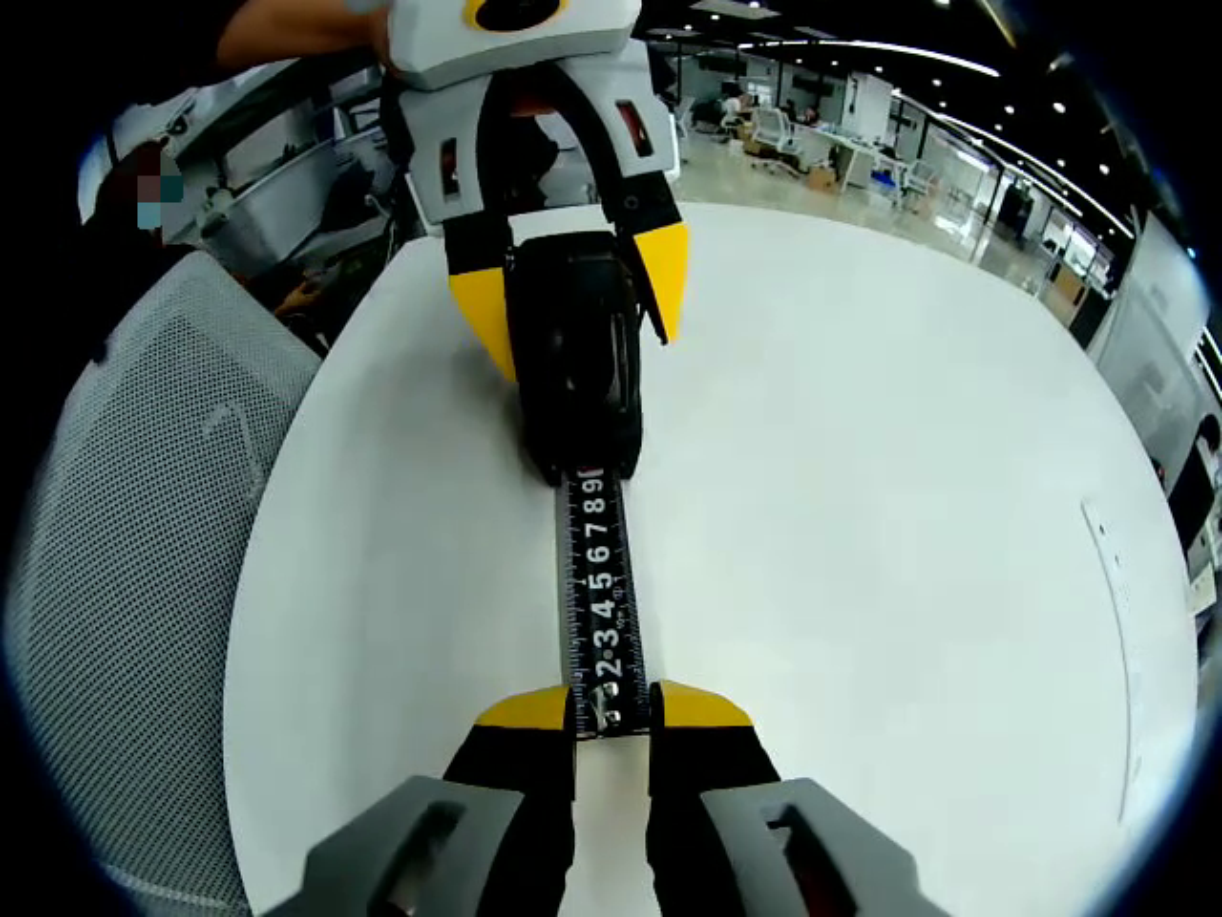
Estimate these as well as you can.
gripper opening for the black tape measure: 0.9 inches
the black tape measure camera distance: 4.2 inches
